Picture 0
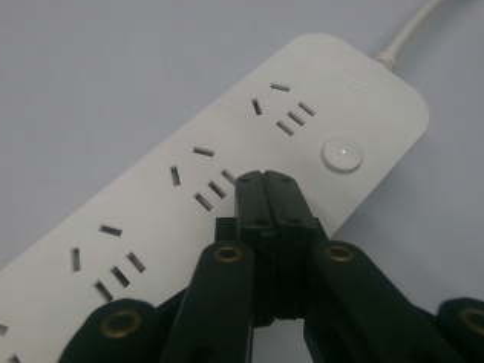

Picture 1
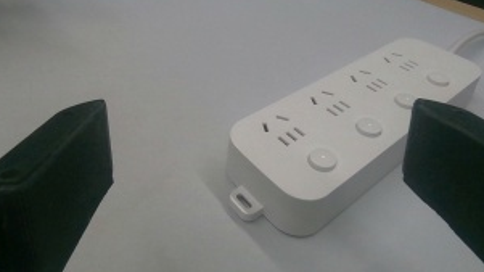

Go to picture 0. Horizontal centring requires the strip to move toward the right.
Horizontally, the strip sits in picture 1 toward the right.
